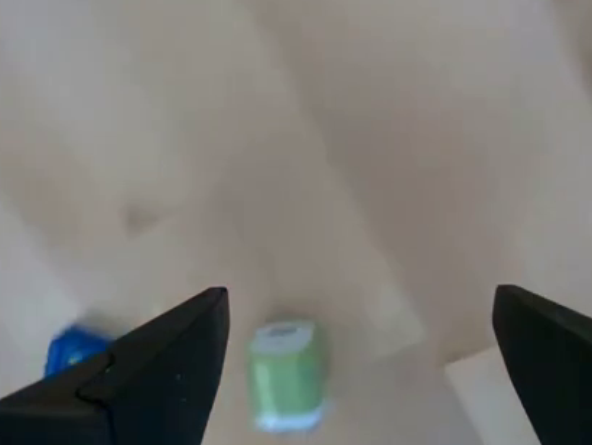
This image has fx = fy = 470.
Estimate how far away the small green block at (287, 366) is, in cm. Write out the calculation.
Actual size ≈ 4.7 cm
Endpoints: (287, 317), (287, 431)
Size in the image = 431 - 317 = 114 px
Depth = focal length · actual size / size in the image = 470 · 4.7 / 114 = 19.4 cm
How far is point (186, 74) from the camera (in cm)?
18.2
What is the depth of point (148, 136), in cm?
19.2
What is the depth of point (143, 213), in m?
0.20
